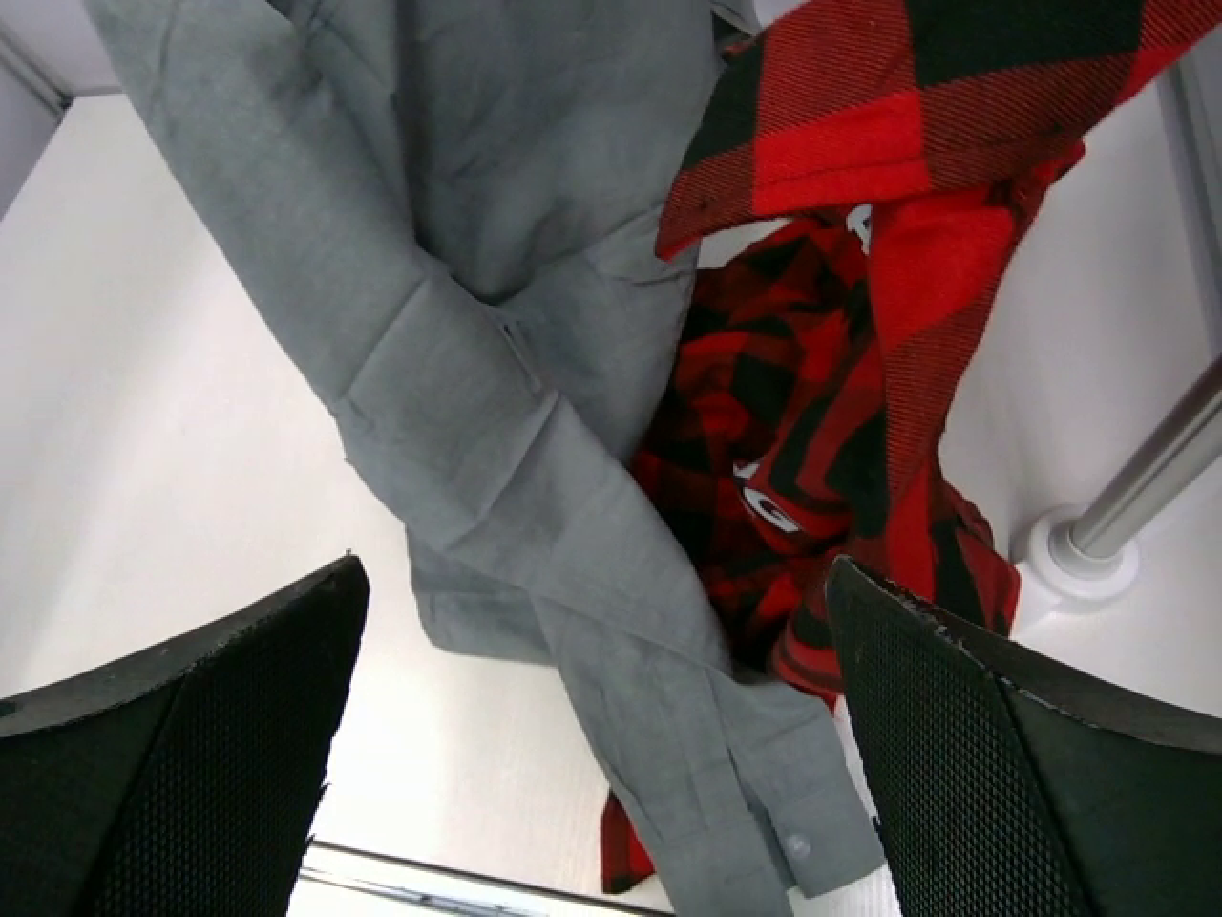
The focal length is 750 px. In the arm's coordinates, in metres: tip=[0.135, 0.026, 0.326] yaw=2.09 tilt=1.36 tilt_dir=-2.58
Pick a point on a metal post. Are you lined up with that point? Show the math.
Metal post: pixel (1142, 495)
Where the gripper would land if lowered vertically: (711, 746)
Error right in the image ~ 0.207 m
Error up in the image ~ 0.090 m
Image right, in the arm's axes = (cos(yaw), sin(yaw)) = (cos(2.09), sin(2.09)) = (-0.496, 0.868)
Image up, in the arm's axes = (-sin(yaw), cos(yaw)) = (-0.868, -0.496)
Move = error right * image right + error up * image up = 0.207 * (-0.496, 0.868) + 0.090 * (-0.868, -0.496) = (-0.181, 0.135) m
Goal = tip + move = (0.135, 0.026) + (-0.181, 0.135) = (-0.046, 0.161) m
Length of the move = sqrt((-0.181)**2 + 0.135**2) = 0.226 m
Lined up (within 0.02 m)? 0.226 >= 0.02, so no
